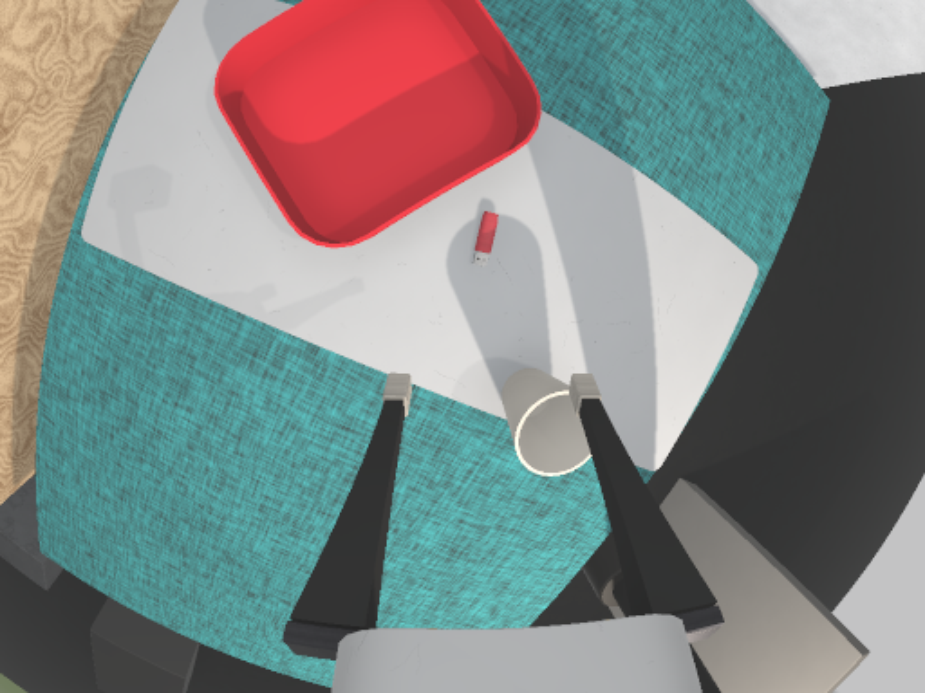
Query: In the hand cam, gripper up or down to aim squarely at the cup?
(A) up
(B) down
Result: B
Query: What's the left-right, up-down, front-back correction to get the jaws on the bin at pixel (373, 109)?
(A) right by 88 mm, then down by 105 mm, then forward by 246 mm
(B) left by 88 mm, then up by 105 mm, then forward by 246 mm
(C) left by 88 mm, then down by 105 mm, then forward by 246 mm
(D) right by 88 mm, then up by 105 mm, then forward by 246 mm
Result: B
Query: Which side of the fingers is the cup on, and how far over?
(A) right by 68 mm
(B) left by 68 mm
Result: A
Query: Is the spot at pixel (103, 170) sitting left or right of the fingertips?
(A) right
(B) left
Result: B
